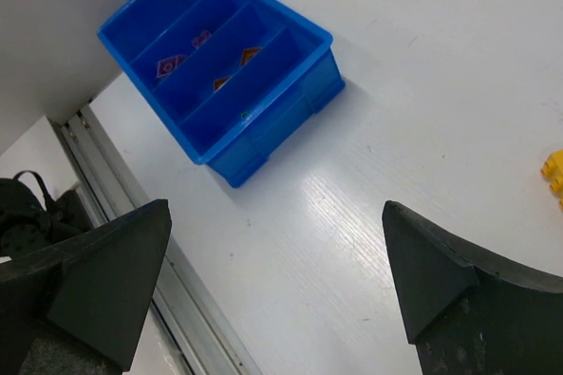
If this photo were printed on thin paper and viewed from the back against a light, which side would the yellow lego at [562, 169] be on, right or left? left
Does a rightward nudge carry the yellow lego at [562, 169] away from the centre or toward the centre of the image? away from the centre
